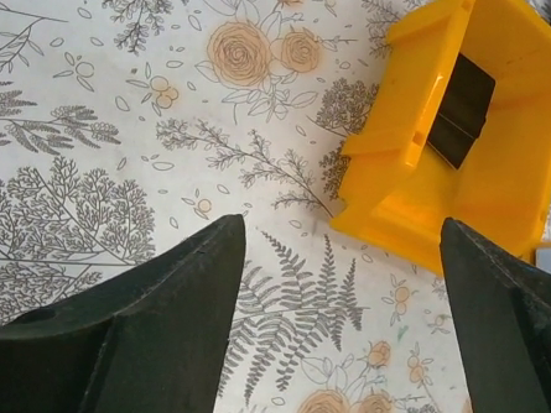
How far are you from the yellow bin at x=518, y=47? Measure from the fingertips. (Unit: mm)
About 254 mm.
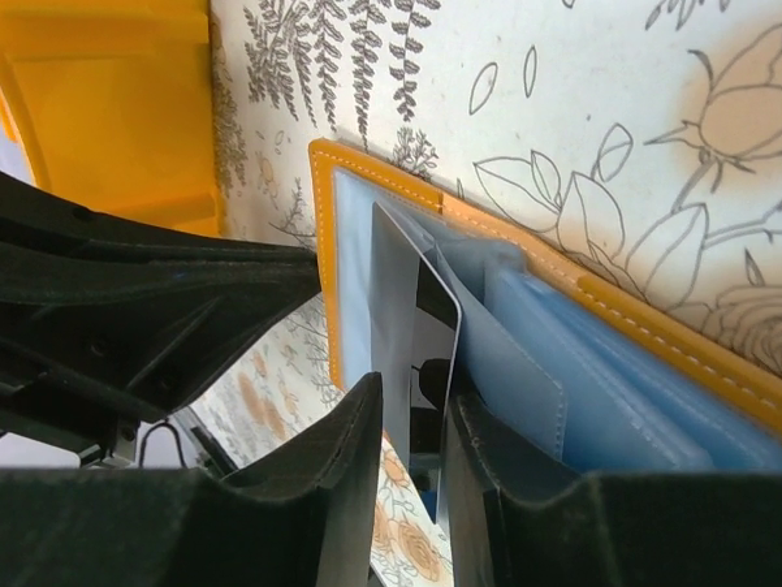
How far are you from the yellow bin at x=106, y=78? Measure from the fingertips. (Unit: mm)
About 166 mm.
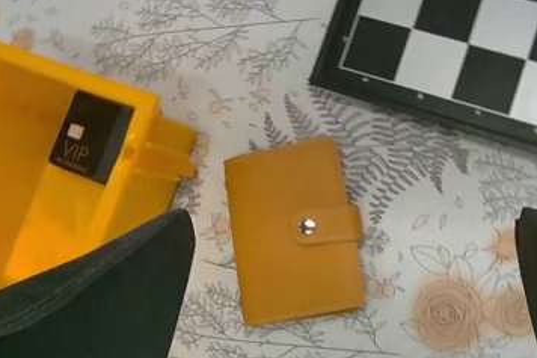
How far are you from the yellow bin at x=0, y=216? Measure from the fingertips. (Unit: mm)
About 336 mm.
